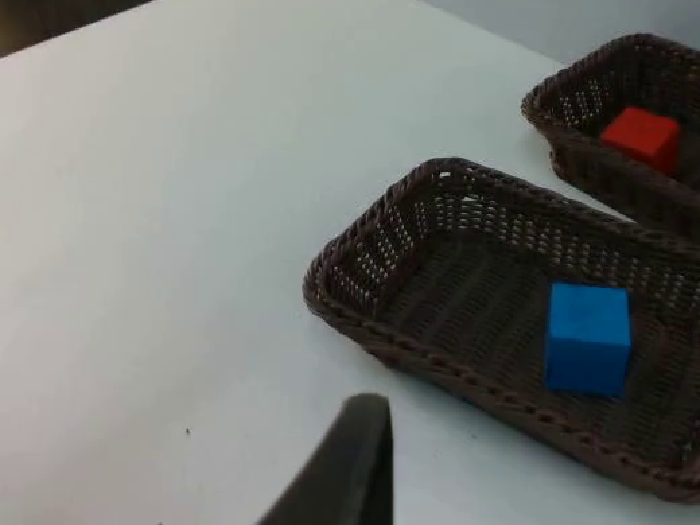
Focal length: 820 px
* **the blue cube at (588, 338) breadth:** 51mm
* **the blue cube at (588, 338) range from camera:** 508mm
